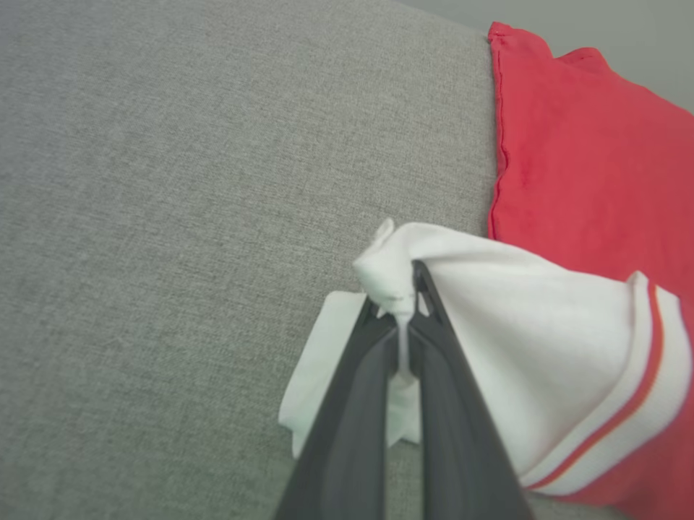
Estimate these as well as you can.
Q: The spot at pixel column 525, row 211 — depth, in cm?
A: The spot at pixel column 525, row 211 sits about 16.0 cm away.
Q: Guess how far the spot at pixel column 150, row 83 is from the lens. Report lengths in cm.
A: 18.0 cm, roughly.
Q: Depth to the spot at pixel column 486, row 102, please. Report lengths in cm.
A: It's 21.4 cm away.
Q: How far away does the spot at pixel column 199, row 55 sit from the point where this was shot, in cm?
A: Approximately 19.7 cm.
